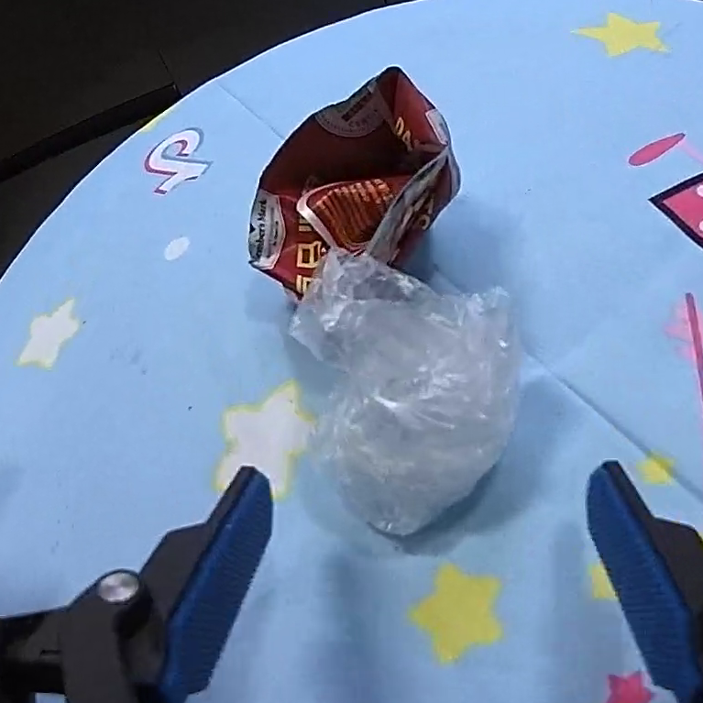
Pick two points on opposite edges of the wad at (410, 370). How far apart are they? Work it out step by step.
Actual span ≈ 6.1 cm
Endpoints: (391, 267), (439, 518)
Span in the image = sqrt((439 - 391)^2 + (518 - 267)^2) = 256 px
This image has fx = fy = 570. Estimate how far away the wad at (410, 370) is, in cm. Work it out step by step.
Depth = focal length * actual span / span in the image = 570 * 6.1 / 256 = 13.6 cm
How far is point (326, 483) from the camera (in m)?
0.152
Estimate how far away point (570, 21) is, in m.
0.277
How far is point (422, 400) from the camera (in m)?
0.124
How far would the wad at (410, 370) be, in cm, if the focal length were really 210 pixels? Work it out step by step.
Depth = focal length * actual span / span in the image = 210 * 6.1 / 256 = 5.0 cm
